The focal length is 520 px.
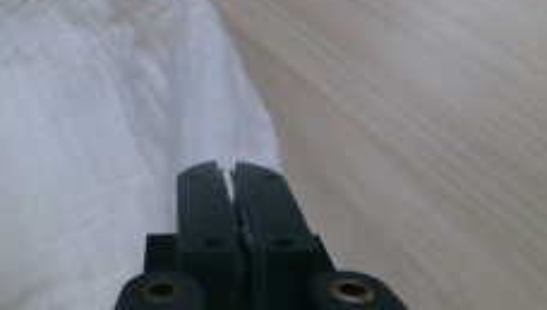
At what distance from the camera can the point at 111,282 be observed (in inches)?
6.59

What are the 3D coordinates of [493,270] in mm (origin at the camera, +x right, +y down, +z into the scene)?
(66, 36, 173)

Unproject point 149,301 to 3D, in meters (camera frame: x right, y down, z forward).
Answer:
(-0.016, 0.019, 0.066)

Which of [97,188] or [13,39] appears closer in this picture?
[97,188]

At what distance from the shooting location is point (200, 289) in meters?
0.069

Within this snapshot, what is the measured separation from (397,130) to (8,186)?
6.17 inches

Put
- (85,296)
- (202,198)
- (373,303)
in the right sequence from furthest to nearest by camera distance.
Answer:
1. (85,296)
2. (202,198)
3. (373,303)

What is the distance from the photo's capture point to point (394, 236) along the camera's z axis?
182 millimetres

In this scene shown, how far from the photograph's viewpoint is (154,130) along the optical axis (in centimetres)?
20.3

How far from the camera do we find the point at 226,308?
7.8 cm

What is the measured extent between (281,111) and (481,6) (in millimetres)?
114

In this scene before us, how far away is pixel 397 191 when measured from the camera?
19.4 cm

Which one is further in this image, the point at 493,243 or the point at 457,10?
the point at 457,10

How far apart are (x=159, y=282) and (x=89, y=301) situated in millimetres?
108

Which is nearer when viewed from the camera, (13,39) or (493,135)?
(493,135)

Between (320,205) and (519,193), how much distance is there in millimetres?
66

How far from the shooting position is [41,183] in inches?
7.78

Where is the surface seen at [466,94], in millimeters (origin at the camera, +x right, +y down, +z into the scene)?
(75, -24, 226)

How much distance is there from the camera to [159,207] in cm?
18.7

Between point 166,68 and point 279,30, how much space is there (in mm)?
73

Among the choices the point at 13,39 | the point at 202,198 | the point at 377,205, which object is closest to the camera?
the point at 202,198

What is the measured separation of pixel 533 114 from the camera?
0.218 meters

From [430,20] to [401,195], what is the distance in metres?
0.106
